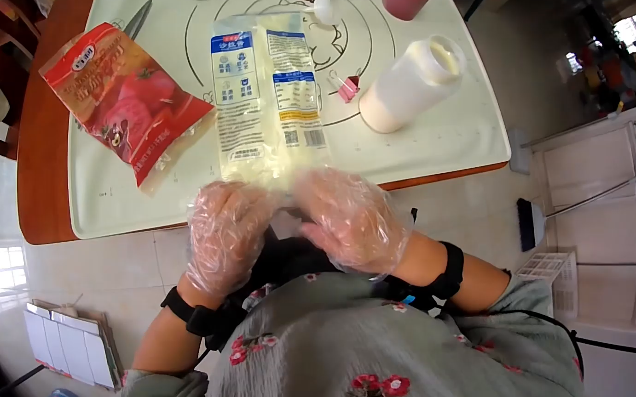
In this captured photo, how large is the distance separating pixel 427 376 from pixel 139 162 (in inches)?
13.22

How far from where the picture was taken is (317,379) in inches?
7.55

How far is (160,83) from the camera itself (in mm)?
272

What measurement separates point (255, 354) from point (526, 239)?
1.74 m

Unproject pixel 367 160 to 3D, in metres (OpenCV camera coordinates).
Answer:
(0.064, -0.049, 0.357)

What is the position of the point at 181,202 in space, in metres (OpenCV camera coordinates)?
(-0.159, 0.006, 0.302)

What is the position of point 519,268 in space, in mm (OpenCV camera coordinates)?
(1253, 456, 1402)

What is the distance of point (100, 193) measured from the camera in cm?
27.8

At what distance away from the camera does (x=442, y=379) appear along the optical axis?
0.16 meters

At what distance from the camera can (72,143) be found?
26.8 centimetres

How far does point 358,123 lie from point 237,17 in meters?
0.23

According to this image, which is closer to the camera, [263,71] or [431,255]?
[431,255]

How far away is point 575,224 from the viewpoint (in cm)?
123.0

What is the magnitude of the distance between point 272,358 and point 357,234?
0.14 m

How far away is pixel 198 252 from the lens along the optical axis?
0.28m

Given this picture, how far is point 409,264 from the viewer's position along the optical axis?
289 mm

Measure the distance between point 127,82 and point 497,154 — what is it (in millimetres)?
571

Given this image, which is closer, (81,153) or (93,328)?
(81,153)

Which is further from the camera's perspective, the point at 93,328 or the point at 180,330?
the point at 93,328

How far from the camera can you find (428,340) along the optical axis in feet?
0.73

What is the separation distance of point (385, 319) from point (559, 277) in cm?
186.1
